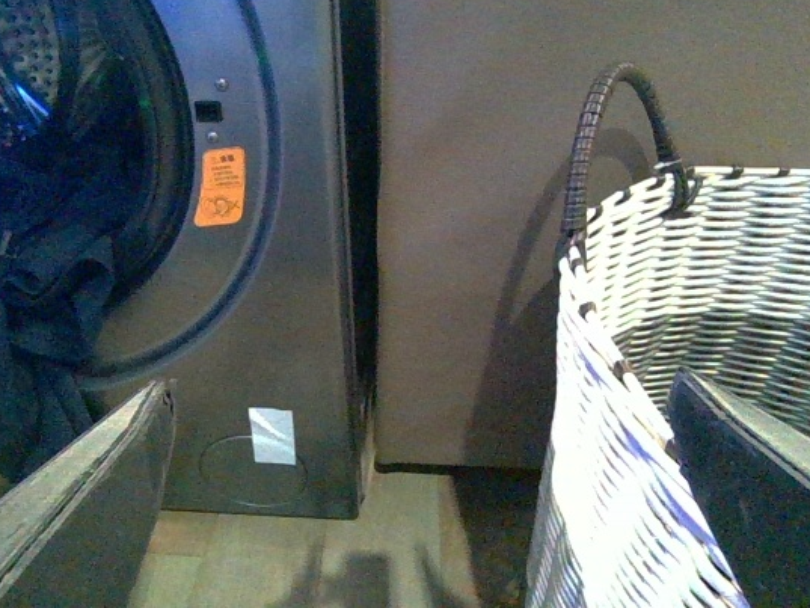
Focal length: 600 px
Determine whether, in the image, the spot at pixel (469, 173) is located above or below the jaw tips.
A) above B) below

A) above

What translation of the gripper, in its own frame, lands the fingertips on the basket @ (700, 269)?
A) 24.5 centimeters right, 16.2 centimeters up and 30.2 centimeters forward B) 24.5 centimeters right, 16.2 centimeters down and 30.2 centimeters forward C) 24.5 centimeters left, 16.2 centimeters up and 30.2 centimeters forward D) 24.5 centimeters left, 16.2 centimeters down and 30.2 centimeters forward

B) 24.5 centimeters right, 16.2 centimeters down and 30.2 centimeters forward

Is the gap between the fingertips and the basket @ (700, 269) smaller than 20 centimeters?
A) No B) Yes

A) No

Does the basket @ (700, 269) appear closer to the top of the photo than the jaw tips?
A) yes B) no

A) yes

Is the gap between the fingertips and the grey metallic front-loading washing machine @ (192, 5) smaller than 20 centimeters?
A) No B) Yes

A) No

